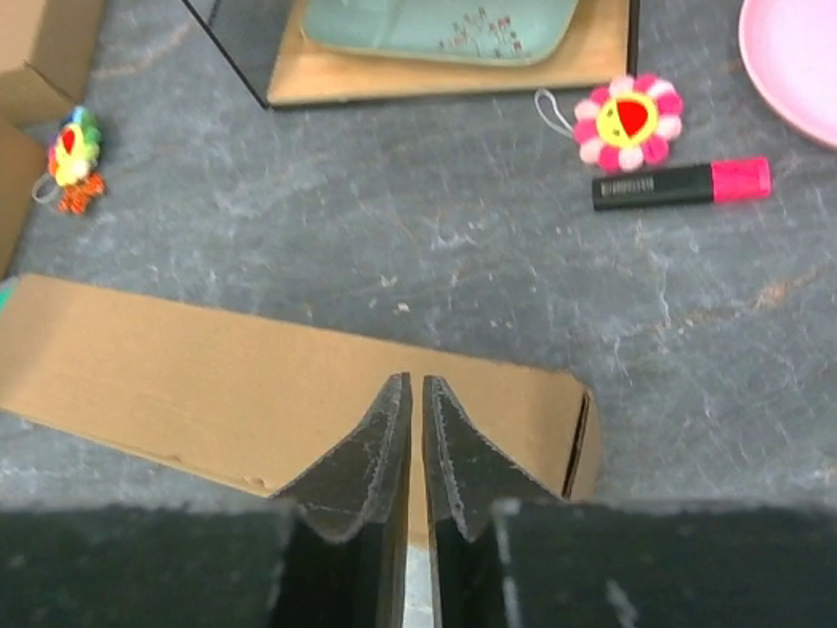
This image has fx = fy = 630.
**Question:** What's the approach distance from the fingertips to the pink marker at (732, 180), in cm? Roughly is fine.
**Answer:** Close to 22 centimeters.

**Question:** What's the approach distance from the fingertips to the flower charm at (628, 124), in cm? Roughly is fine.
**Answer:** Close to 28 centimeters.

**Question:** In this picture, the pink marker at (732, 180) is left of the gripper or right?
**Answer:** Right, that's it.

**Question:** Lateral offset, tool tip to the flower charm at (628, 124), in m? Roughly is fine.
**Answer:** Roughly 0.14 meters right for the flower charm at (628, 124).

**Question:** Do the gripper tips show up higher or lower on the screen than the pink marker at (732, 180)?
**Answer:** In the photo, the gripper tips appear lower than the pink marker at (732, 180).

